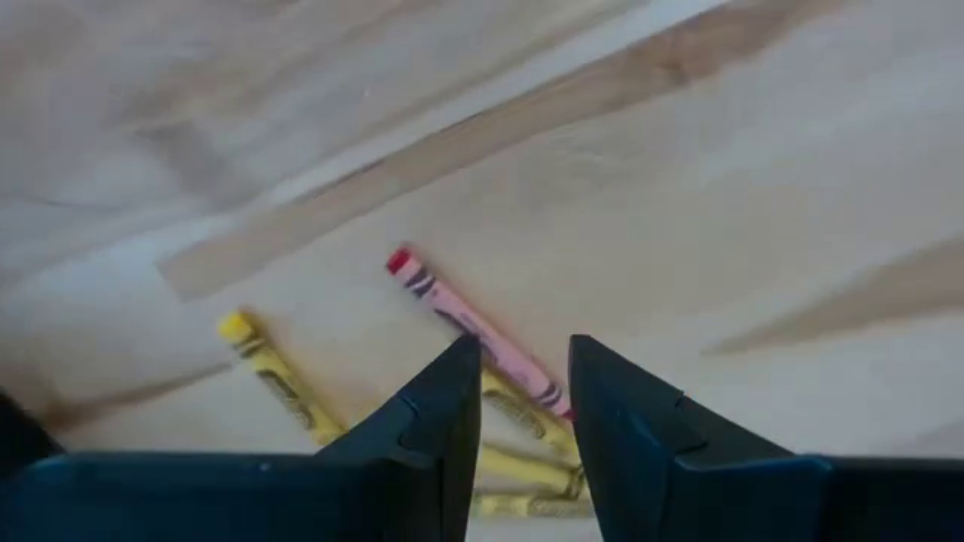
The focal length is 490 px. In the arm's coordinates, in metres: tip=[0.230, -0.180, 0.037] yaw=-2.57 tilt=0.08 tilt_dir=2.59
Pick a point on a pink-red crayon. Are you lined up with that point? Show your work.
Pink-red crayon: pixel (467, 324)
Going straight down, the gripper lands at: (512, 270)
Error right in the image: about -0.014 m
Error up in the image: about -0.020 m
Image right, in the arm's axes = (cos(yaw), sin(yaw)) = (cos(-2.57), sin(-2.57)) = (-0.841, -0.541)
Image up, in the arm's axes = (-sin(yaw), cos(yaw)) = (0.541, -0.841)
Move = error right * image right + error up * image up = -0.014 * (-0.841, -0.541) + (-0.020) * (0.541, -0.841) = (0.001, 0.024) m
New position = tip + move = (0.230, -0.180) + (0.001, 0.024) = (0.231, -0.156) m
Distance to move = sqrt(0.001^2 + 0.024^2) = 0.024 m
Lined up (within 0.02 m)? 0.024 >= 0.02, so no
